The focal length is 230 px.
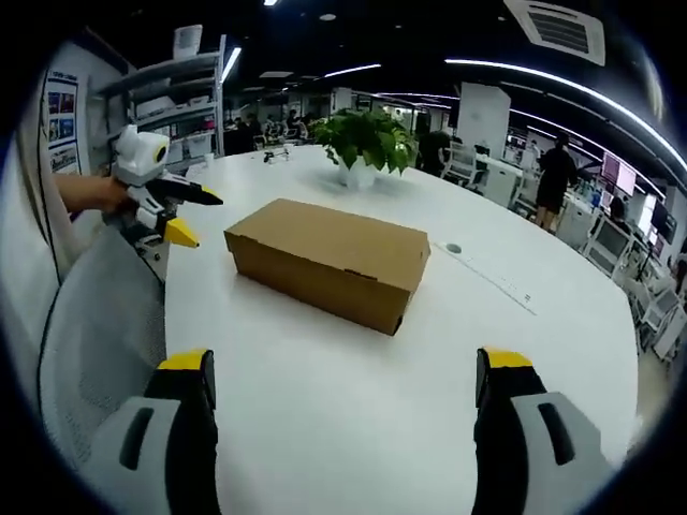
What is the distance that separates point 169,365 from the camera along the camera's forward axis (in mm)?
71

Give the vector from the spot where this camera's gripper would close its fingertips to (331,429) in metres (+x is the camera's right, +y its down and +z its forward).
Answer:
(-0.025, 0.130, 0.057)

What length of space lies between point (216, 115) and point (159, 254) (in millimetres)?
1460

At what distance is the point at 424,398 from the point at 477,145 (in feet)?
18.38

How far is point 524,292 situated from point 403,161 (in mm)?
543

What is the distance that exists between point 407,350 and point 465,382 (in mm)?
94

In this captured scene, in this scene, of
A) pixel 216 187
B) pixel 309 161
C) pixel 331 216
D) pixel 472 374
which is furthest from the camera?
pixel 309 161

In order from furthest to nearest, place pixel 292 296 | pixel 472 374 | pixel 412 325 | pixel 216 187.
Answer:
pixel 216 187, pixel 292 296, pixel 412 325, pixel 472 374

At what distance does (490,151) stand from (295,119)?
5.15 m

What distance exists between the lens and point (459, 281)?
1.295 feet

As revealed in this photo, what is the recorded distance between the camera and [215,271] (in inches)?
15.09

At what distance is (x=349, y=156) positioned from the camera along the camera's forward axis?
643 millimetres

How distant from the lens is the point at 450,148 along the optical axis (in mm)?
2897

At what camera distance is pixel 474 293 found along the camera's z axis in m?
0.37

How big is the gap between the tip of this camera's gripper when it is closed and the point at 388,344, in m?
0.17

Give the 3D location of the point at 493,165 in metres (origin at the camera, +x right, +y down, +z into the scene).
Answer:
(1.989, -1.179, 2.384)

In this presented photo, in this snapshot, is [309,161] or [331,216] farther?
[309,161]

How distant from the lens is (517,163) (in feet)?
11.90

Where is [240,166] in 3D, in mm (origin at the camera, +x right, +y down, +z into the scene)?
(-589, -496, 1126)

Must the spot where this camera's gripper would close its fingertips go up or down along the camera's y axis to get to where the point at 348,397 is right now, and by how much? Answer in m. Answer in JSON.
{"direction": "down", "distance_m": 0.107}

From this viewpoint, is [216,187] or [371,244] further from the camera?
[216,187]

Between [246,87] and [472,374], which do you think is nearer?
[472,374]

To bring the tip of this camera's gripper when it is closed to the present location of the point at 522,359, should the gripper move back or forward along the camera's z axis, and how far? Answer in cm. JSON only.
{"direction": "back", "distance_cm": 5.8}

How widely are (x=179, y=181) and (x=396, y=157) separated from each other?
2.063 feet

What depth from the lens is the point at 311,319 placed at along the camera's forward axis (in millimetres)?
314

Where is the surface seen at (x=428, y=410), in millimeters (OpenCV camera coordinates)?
(97, 180, 201)

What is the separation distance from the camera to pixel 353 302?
0.29 m
